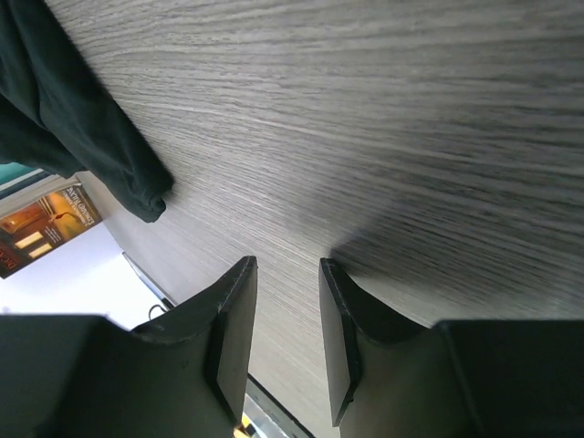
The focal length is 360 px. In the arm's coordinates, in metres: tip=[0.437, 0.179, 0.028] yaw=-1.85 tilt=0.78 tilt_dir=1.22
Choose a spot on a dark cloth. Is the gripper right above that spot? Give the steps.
Dark cloth: pixel (64, 127)
Where the gripper would land: (305, 246)
Offset right in the image ≈ -0.211 m
Offset up in the image ≈ -0.023 m, after correcting for the viewing angle (in raw pixels, the point is above the landing spot)
Image right, in the arm's axes = (cos(yaw), sin(yaw)) = (cos(-1.85), sin(-1.85)) = (-0.276, -0.961)
Image up, in the arm's axes = (-sin(yaw), cos(yaw)) = (0.961, -0.276)
Move = offset right * image right + offset up * image up = -0.211 * (-0.276, -0.961) + (-0.023) * (0.961, -0.276) = (0.036, 0.209) m
Target = tip + move = (0.437, 0.179) + (0.036, 0.209) = (0.473, 0.388) m
Length of the move = sqrt(0.036^2 + 0.209^2) = 0.212 m
Lined up (within 0.02 m)? 0.212 >= 0.02, so no
